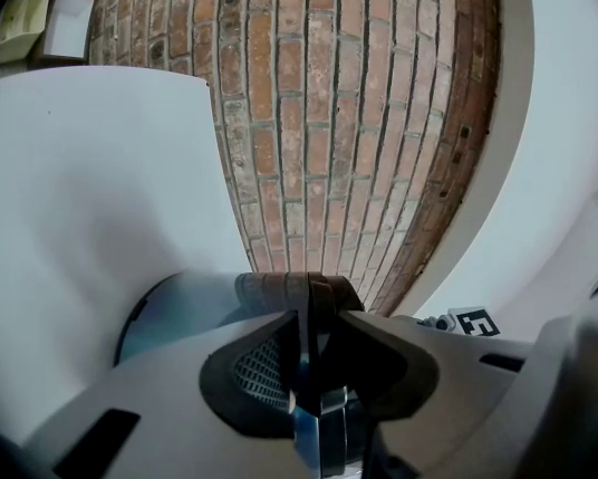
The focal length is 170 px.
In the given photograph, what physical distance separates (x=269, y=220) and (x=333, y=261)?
0.262m

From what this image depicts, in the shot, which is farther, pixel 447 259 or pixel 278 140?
pixel 447 259

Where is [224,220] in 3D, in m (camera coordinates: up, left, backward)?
(0.042, 0.171, -0.377)

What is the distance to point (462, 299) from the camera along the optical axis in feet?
1.915

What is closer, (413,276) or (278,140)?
(278,140)

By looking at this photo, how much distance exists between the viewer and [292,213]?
0.448 meters

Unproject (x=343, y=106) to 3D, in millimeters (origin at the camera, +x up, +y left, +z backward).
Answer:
(272, -86, -281)

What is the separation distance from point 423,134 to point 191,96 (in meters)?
0.492

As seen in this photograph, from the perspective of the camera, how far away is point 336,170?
37.2cm

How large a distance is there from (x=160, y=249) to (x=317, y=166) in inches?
13.23

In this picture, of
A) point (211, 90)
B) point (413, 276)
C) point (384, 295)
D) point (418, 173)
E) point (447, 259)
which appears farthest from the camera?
point (384, 295)

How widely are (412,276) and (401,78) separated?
28.77 inches

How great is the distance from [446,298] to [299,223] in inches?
27.22

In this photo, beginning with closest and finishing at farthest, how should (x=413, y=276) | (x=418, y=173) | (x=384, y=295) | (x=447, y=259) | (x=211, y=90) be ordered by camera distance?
(x=211, y=90), (x=418, y=173), (x=447, y=259), (x=413, y=276), (x=384, y=295)

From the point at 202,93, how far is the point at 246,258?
17.17 inches

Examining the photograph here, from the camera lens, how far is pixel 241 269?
483 millimetres

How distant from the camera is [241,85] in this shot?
0.253m

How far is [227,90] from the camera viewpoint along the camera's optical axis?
25.9cm

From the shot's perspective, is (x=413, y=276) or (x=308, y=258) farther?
(x=413, y=276)

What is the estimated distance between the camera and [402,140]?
318mm

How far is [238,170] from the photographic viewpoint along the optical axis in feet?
1.209

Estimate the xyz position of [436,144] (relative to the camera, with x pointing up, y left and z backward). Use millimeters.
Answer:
(241, -350, -315)

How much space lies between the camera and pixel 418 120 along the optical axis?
28.3cm
